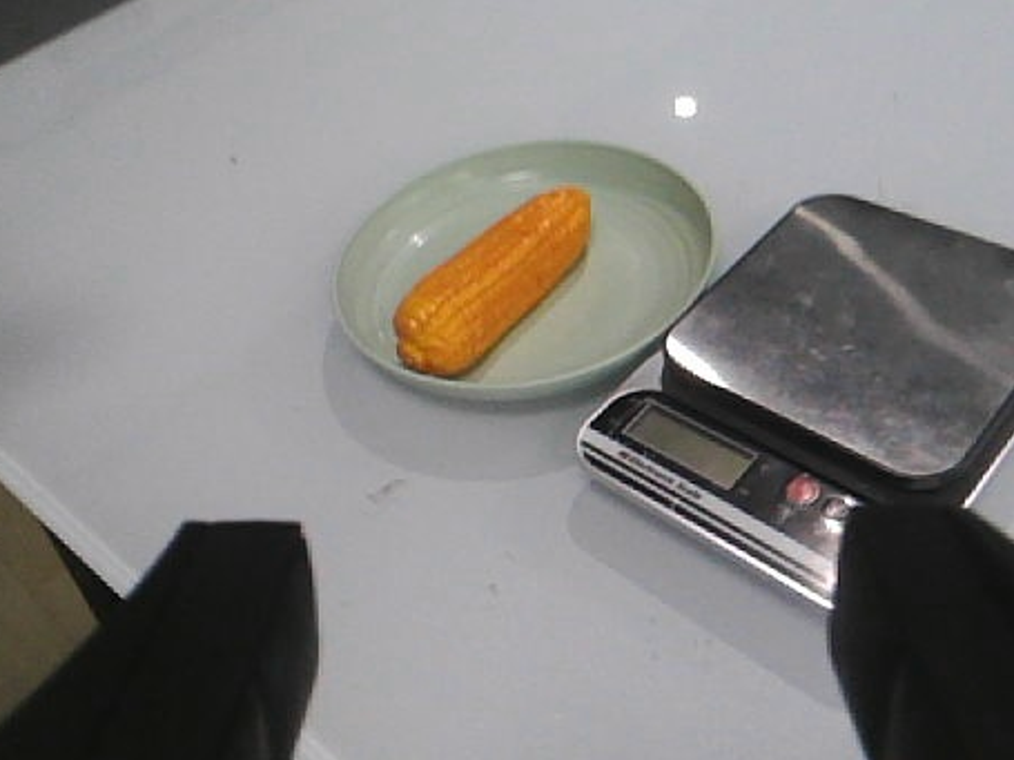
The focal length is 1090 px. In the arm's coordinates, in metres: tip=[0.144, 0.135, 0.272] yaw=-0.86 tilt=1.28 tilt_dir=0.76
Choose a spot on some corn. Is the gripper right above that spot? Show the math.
Corn: pixel (457, 313)
Going straight down, the gripper lands: below the image
Offset right in the image ~ -0.082 m
Offset up in the image ~ 0.323 m
Image right, in the arm's axes = (cos(yaw), sin(yaw)) = (cos(-0.86), sin(-0.86)) = (0.652, -0.758)
Image up, in the arm's axes = (-sin(yaw), cos(yaw)) = (0.758, 0.652)
Move = offset right * image right + offset up * image up = -0.082 * (0.652, -0.758) + 0.323 * (0.758, 0.652) = (0.191, 0.273) m
New position = tip + move = (0.144, 0.135) + (0.191, 0.273) = (0.335, 0.408) m
Distance to move = sqrt(0.191**2 + 0.273**2) = 0.333 m
Lined up (within 0.02 m)? 0.333 >= 0.02, so no
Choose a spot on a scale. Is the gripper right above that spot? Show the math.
Scale: pixel (874, 353)
Going straight down, the gripper lands: below the image
Offset right in the image ~ 0.095 m
Offset up in the image ~ 0.270 m
Image right, in the arm's axes = (cos(yaw), sin(yaw)) = (cos(-0.86), sin(-0.86)) = (0.652, -0.758)
Image up, in the arm's axes = (-sin(yaw), cos(yaw)) = (0.758, 0.652)
Move = offset right * image right + offset up * image up = 0.095 * (0.652, -0.758) + 0.270 * (0.758, 0.652) = (0.267, 0.104) m
New position = tip + move = (0.144, 0.135) + (0.267, 0.104) = (0.411, 0.239) m
Distance to move = sqrt(0.267**2 + 0.104**2) = 0.287 m
Lined up (within 0.02 m)? 0.287 >= 0.02, so no
